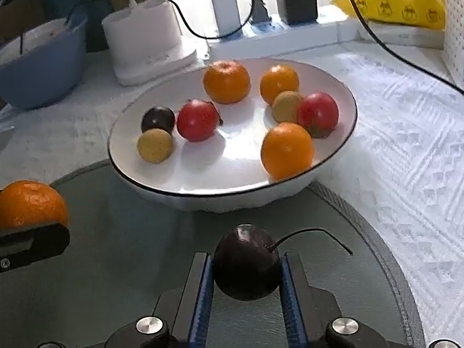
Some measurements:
Query: If the red apple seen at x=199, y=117 tows the orange seen at x=287, y=148 behind it, which way is the pair heading in the image, right or left?
Result: left
Query: Suppose the image were accidentally flipped horizontally. Would the orange seen at x=287, y=148 then show up to the right or left of the red apple?
Result: left
